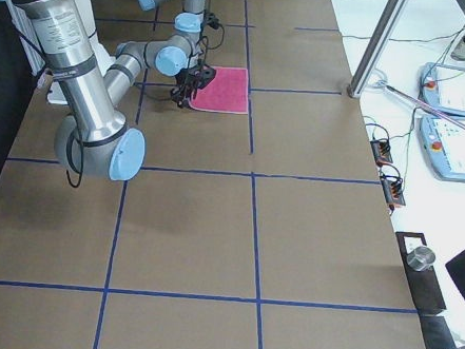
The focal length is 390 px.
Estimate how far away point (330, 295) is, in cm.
101.4
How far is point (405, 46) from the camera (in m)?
1.781
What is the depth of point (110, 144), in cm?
81.2
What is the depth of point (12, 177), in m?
1.224
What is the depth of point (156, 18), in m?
1.726
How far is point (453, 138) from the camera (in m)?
1.430
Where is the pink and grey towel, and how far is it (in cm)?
(227, 91), 144.8 cm
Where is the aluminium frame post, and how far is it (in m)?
(374, 50), 1.263 m
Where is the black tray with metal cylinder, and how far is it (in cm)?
(425, 285), 106.7 cm
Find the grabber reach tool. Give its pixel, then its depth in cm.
(376, 79), 163.1 cm
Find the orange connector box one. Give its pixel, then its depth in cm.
(382, 150), 137.1 cm
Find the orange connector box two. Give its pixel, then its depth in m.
(391, 185), 1.292 m
